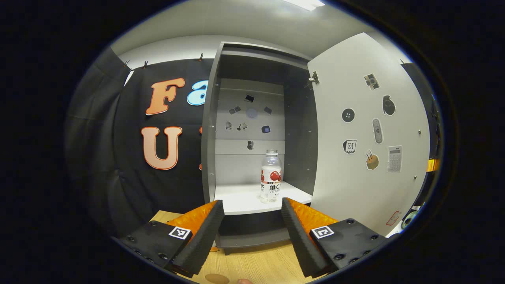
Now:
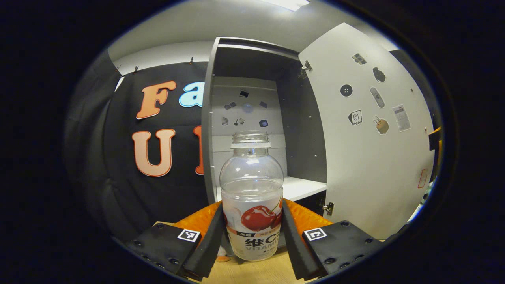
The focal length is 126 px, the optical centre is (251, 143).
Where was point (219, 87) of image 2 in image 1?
[225, 90]
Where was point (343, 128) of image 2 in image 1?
[336, 153]
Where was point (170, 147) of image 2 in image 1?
[177, 144]
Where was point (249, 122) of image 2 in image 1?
[251, 128]
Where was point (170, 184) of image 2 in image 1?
[175, 177]
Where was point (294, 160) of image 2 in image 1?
[291, 167]
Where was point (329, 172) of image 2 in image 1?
[316, 189]
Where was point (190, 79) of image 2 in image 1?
[199, 76]
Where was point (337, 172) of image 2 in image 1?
[322, 191]
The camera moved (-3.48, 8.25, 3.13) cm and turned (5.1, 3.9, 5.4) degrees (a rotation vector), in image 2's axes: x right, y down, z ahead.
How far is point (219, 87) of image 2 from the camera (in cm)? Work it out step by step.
In image 1: (225, 90)
Lens distortion: too large to triangulate
Depth by eye ≈ 56.9 cm
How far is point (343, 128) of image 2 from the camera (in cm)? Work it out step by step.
In image 1: (336, 153)
Lens distortion: too large to triangulate
Depth by eye ≈ 27.7 cm
